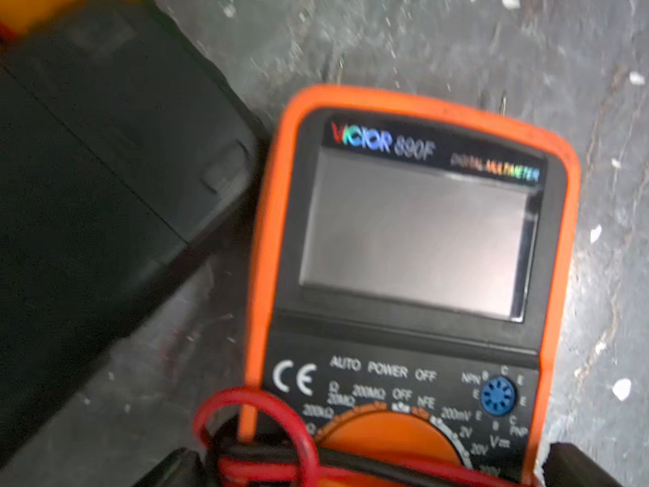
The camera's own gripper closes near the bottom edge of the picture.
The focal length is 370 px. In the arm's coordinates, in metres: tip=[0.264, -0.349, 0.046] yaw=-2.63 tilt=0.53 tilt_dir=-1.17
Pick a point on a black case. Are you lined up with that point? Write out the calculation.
Black case: pixel (22, 264)
Spot straight below the gripper: (373, 471)
Gap right in the image ≈ -0.085 m
Gap up in the image ≈ 0.051 m
Image right, in the arm's axes = (cos(yaw), sin(yaw)) = (cos(-2.63), sin(-2.63)) = (-0.872, -0.490)
Image up, in the arm's axes = (-sin(yaw), cos(yaw)) = (0.490, -0.872)
Move = gap right * image right + gap up * image up = -0.085 * (-0.872, -0.490) + 0.051 * (0.490, -0.872) = (0.099, -0.003) m
New position = tip + move = (0.264, -0.349) + (0.099, -0.003) = (0.363, -0.352) m
Distance to move = sqrt(0.099^2 + (-0.003)^2) = 0.099 m
Lined up (within 0.02 m)? 0.099 >= 0.02, so no
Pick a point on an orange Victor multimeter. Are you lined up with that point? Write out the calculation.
Orange Victor multimeter: pixel (410, 236)
Spot straight below the gripper: (373, 471)
Gap right in the image ≈ 0.008 m
Gap up in the image ≈ 0.056 m
Image right, in the arm's axes = (cos(yaw), sin(yaw)) = (cos(-2.63), sin(-2.63)) = (-0.872, -0.490)
Image up, in the arm's axes = (-sin(yaw), cos(yaw)) = (0.490, -0.872)
Move = gap right * image right + gap up * image up = 0.008 * (-0.872, -0.490) + 0.056 * (0.490, -0.872) = (0.020, -0.053) m
New position = tip + move = (0.264, -0.349) + (0.020, -0.053) = (0.284, -0.402) m
Distance to move = sqrt(0.020^2 + (-0.053)^2) = 0.057 m
Lined up (within 0.02 m)? 0.057 >= 0.02, so no
